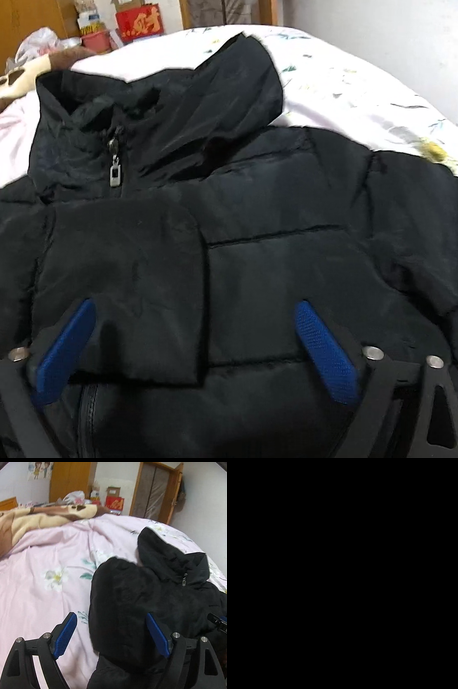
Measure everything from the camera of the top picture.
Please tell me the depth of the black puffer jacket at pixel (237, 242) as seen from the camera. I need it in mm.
168 mm
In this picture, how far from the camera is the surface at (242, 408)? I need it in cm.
10 cm
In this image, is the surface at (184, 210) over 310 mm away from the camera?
no
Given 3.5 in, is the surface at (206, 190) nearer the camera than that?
no
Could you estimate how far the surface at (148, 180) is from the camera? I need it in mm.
202 mm
